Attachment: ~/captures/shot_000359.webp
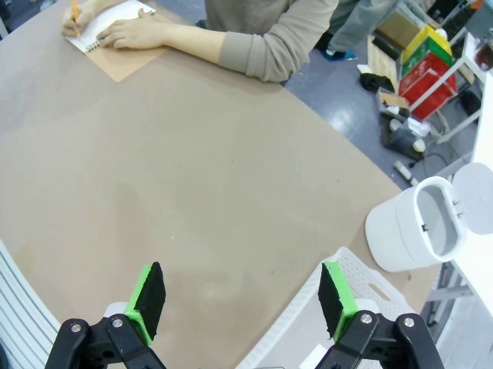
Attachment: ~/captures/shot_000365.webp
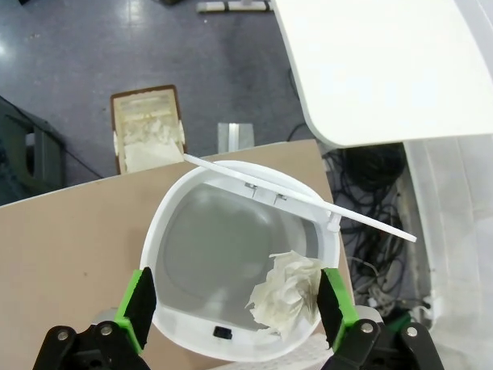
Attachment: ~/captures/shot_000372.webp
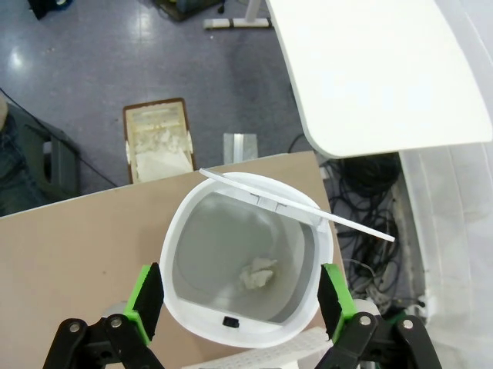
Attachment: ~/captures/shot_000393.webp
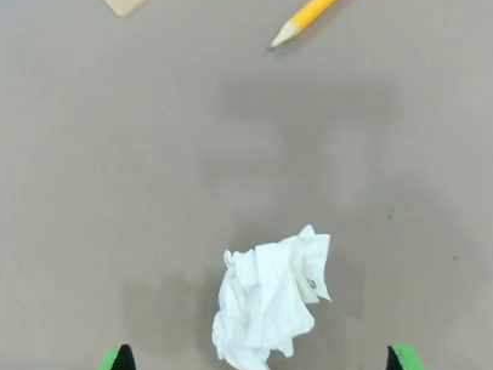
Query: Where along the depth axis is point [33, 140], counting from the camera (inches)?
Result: 8.4 inches.
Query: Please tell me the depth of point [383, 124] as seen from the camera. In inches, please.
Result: 7.5 inches.
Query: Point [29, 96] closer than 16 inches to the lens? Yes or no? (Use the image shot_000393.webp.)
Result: Yes.
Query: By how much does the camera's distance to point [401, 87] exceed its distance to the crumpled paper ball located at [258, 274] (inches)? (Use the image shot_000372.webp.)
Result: 5.9 inches.
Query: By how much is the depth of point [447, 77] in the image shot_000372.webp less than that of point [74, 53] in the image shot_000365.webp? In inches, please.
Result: 25.2 inches.
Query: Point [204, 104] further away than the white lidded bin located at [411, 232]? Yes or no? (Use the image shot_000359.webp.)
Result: Yes.
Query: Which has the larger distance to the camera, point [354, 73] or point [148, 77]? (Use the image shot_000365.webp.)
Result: Point [148, 77].
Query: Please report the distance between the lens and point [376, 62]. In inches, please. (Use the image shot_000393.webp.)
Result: 7.5 inches.
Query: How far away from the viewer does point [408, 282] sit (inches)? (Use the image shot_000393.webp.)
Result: 7.4 inches.
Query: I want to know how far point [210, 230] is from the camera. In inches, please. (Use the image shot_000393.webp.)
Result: 7.9 inches.
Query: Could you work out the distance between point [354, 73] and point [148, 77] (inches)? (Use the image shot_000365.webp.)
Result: 41.6 inches.
